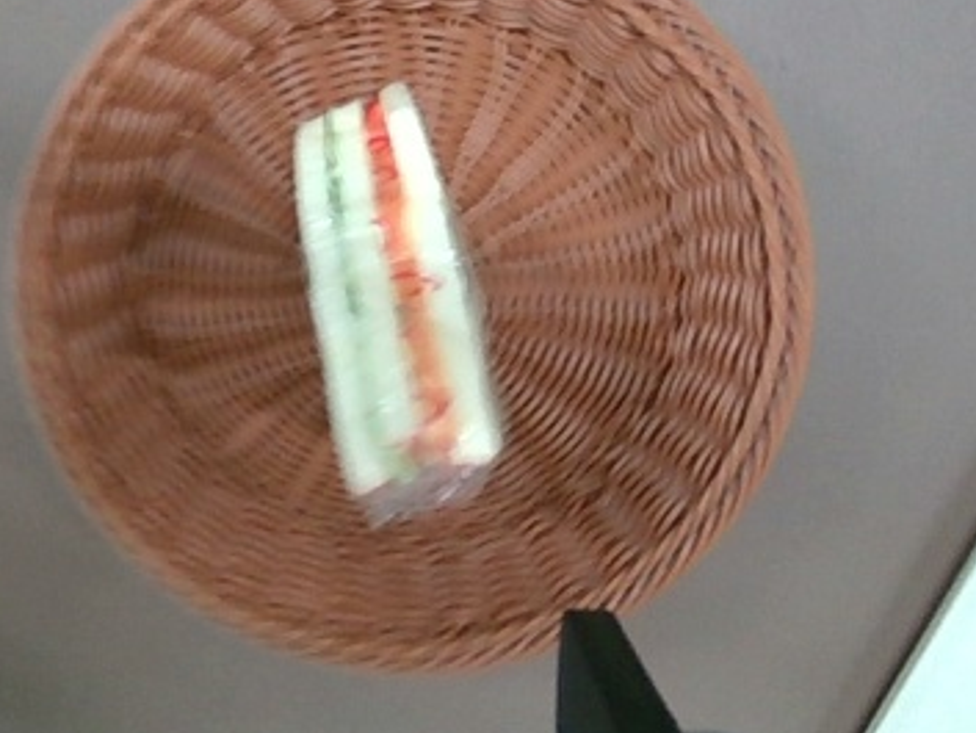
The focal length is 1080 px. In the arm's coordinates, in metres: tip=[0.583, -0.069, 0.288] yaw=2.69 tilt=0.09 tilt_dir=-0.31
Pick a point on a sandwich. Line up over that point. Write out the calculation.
Sandwich: pixel (393, 308)
Going straight down, the gripper lands at: (344, 336)
Offset right in the image ≈ 0.016 m
Offset up in the image ≈ 0.009 m
Image right, in the arm's axes = (cos(yaw), sin(yaw)) = (cos(2.69), sin(2.69)) = (-0.900, 0.436)
Image up, in the arm's axes = (-sin(yaw), cos(yaw)) = (-0.436, -0.900)
Move = offset right × image right + offset up × image up = 0.016 × (-0.900, 0.436) + 0.009 × (-0.436, -0.900) = (-0.018, -0.001) m
Goal = tip + move = (0.583, -0.069) + (-0.018, -0.001) = (0.565, -0.070) m
Length of the move = √((-0.018)² + (-0.001)²) = 0.018 m
Lined up already (within 0.02 m)? 0.018 < 0.02, so yes
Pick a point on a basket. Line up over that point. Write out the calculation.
Basket: pixel (689, 183)
Going straight down, the gripper lands at: (344, 336)
Offset right in the image ≈ 0.124 m
Offset up in the image ≈ 0.044 m
Image right, in the arm's axes = (cos(yaw), sin(yaw)) = (cos(2.69), sin(2.69)) = (-0.900, 0.436)
Image up, in the arm's axes = (-sin(yaw), cos(yaw)) = (-0.436, -0.900)
Move = offset right × image right + offset up × image up = 0.124 × (-0.900, 0.436) + 0.044 × (-0.436, -0.900) = (-0.131, 0.014) m
Goal = tip + move = (0.583, -0.069) + (-0.131, 0.014) = (0.452, -0.055) m
Length of the move = √((-0.131)² + 0.014²) = 0.132 m
Lined up already (within 0.02 m)? 0.132 ≥ 0.02, so no
